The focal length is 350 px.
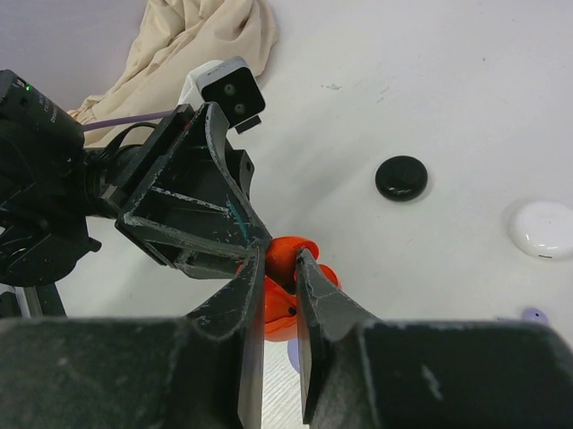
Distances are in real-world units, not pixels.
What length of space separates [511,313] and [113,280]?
40.4 cm

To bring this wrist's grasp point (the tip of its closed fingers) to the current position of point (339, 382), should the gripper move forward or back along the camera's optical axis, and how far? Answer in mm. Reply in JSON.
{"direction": "back", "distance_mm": 96}

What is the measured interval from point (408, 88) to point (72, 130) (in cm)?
34.8

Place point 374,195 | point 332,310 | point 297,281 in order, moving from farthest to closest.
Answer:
point 374,195 > point 297,281 > point 332,310

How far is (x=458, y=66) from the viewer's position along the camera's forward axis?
1.304ft

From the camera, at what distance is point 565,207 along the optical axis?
27.2cm

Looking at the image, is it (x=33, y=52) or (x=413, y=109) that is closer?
(x=413, y=109)

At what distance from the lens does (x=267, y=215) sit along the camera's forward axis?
1.255 ft

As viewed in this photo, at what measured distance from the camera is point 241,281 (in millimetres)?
104

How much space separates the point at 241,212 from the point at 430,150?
253 millimetres

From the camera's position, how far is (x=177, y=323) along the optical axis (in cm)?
3.5

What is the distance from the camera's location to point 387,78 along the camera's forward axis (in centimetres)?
42.5

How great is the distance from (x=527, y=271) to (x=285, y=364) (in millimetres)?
212

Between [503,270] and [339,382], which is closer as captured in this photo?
[339,382]

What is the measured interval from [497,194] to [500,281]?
0.271ft

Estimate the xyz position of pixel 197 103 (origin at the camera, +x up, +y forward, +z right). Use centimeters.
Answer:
(8.1, 25.1, -6.4)

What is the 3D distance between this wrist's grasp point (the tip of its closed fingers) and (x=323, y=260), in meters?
0.193

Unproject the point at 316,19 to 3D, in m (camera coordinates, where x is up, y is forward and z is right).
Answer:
(0.300, 0.528, 0.046)

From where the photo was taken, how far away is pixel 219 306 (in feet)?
0.281

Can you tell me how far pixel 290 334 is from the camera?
0.561 feet

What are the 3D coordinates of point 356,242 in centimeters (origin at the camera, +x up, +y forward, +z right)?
(-2.6, 33.4, 6.7)

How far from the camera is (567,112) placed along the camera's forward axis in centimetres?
32.9

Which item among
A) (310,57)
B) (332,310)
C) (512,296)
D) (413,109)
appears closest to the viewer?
(332,310)

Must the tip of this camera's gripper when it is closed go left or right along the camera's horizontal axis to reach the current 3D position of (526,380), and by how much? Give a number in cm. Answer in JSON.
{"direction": "right", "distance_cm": 2.3}

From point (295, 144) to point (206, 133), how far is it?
0.715 feet

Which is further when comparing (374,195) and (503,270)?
(374,195)

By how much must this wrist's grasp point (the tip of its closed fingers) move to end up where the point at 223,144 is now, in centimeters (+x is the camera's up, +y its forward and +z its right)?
(6.3, 7.8, -3.9)
